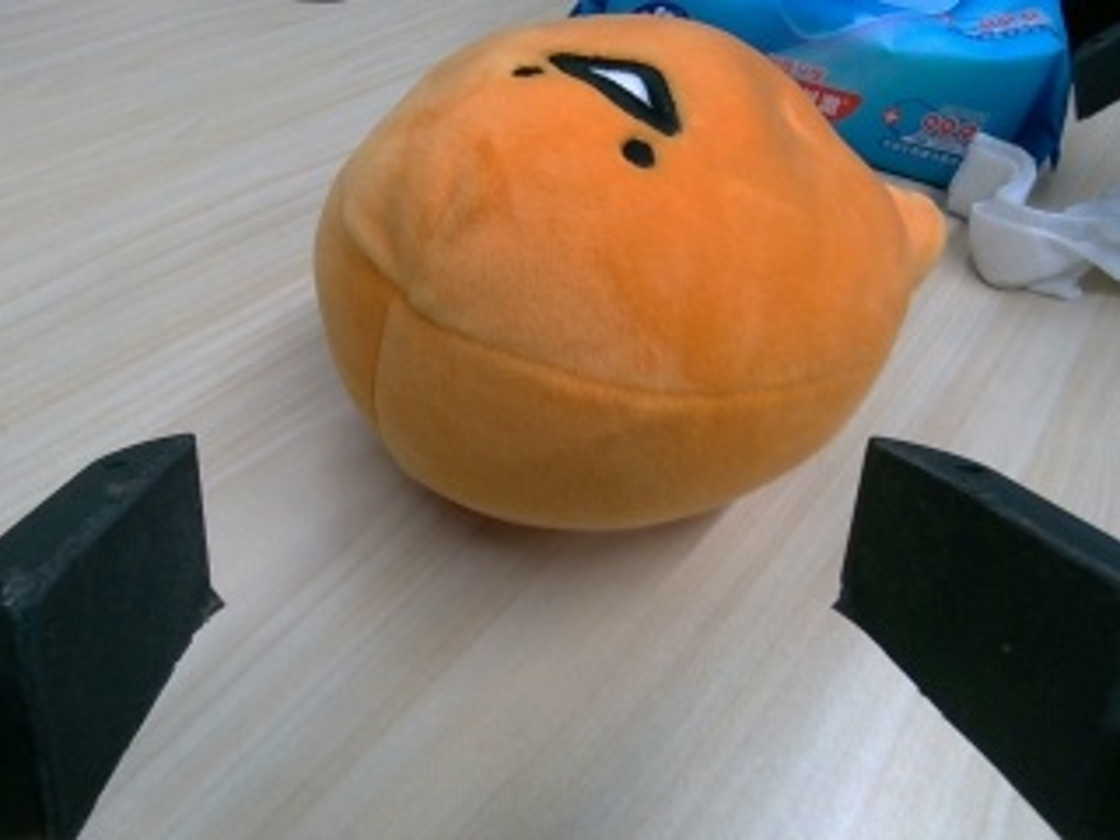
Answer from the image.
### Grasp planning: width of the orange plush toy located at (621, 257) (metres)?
Somewhere near 0.104 m.

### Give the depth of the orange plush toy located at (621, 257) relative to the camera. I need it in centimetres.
Approximately 12.2 cm.

